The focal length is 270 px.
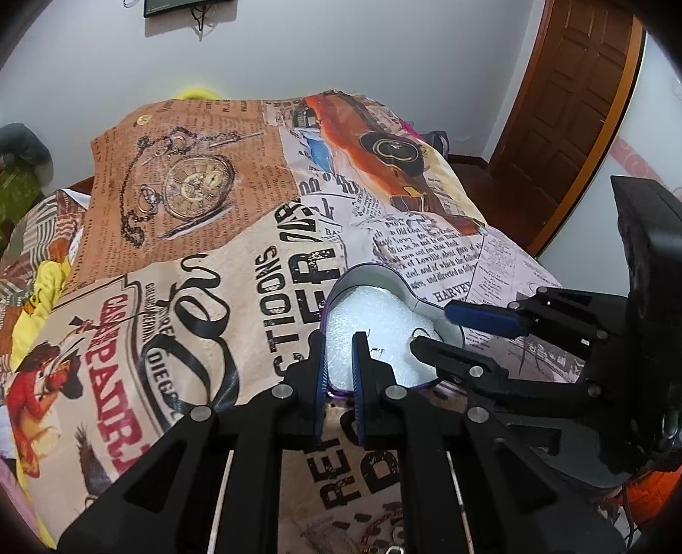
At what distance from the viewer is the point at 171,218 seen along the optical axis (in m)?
0.336

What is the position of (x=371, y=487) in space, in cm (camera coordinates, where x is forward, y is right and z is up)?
(11.9, 1.8, -12.4)

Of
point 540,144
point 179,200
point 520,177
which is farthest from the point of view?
point 520,177

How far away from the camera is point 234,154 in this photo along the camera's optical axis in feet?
1.270

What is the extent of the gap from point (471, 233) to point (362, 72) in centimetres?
124.7

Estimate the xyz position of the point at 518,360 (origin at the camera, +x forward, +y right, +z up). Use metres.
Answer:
(0.180, 0.149, -0.071)

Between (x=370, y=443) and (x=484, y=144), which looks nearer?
(x=370, y=443)

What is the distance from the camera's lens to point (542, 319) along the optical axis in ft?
0.400

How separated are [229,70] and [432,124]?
1.250m

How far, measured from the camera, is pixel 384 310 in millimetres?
185

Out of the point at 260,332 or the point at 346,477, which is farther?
the point at 260,332

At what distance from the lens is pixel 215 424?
63mm

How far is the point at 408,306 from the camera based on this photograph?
0.192m

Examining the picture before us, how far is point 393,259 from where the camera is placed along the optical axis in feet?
0.793

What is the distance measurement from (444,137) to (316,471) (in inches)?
63.46

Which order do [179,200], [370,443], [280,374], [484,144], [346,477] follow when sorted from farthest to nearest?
[484,144]
[179,200]
[280,374]
[346,477]
[370,443]

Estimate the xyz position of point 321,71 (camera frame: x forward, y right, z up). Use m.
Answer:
(0.992, -0.091, 0.981)

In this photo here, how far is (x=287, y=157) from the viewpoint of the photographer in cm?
39.2

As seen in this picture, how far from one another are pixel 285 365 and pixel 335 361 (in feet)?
0.129

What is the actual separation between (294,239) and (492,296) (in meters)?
0.196

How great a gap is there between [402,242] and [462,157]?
1959mm

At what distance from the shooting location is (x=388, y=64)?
41.11 inches

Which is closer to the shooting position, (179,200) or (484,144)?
(179,200)
